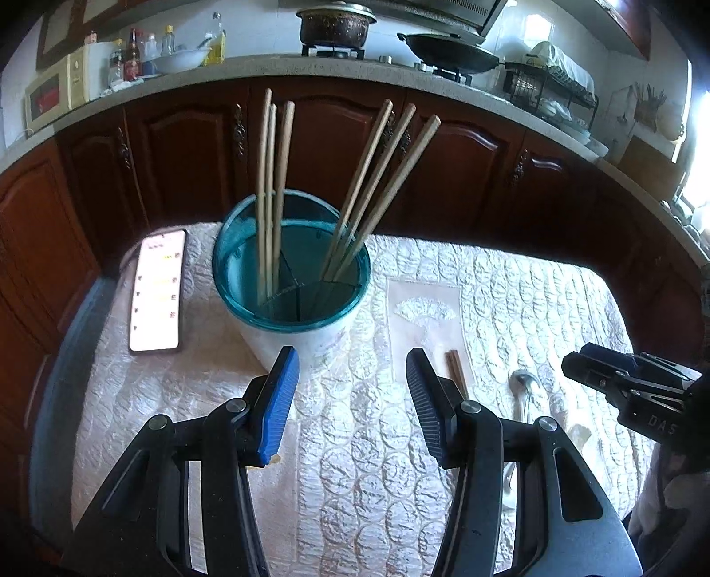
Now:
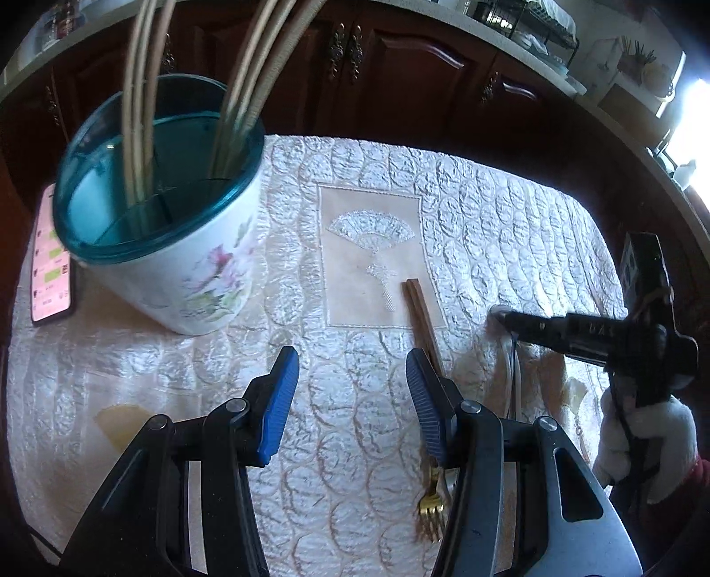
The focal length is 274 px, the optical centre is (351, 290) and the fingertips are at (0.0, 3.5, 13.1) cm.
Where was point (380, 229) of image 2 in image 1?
[430, 312]
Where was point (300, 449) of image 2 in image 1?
[371, 463]
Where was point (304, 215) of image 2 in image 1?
[376, 300]
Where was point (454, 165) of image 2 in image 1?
[487, 258]
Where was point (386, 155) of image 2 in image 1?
[436, 253]
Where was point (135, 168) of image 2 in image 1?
[267, 259]
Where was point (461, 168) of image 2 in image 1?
[492, 260]
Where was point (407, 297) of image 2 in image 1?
[448, 363]
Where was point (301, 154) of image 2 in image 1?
[374, 252]
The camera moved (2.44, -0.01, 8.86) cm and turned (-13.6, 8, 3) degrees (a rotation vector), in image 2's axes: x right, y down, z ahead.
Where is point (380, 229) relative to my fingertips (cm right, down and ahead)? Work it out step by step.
Same point in image 1: (430, 312)
Lens distortion: too large to triangulate
Depth ≈ 24.7 cm
Right of the camera = (x - centre x) * depth / focal length = (380 - 351) * 24.7 / 274 = 2.6 cm
Down from the camera = (y - centre y) * depth / focal length = (229 - 290) * 24.7 / 274 = -5.5 cm
Offset = (right, down, depth) - fingertips = (2.6, -5.5, 24.7) - (0.0, 3.5, 13.1) = (2.6, -9.0, 11.6) cm
Would the fingertips close on that exact spot? no
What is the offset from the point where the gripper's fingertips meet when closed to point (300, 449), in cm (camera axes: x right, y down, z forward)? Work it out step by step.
Same point in image 1: (371, 463)
Lens distortion: too large to triangulate
Depth ≈ 14.7 cm
Right of the camera ≈ -3.1 cm
Down from the camera ≈ 9.8 cm
Offset = (right, down, depth) - fingertips = (-3.1, 9.8, 14.7) - (0.0, 3.5, 13.1) = (-3.1, 6.3, 1.6) cm
Would the fingertips close on that exact spot? no
